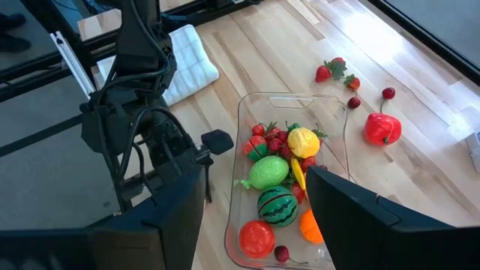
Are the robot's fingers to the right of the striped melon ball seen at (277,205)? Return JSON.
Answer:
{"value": false}
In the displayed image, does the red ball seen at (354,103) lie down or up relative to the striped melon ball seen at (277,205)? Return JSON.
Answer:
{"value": "up"}
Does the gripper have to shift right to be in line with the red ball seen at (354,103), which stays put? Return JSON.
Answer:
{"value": true}
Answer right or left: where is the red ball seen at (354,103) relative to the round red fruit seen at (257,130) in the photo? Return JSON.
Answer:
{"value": "right"}
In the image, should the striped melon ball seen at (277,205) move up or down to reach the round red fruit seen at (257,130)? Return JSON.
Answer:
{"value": "up"}
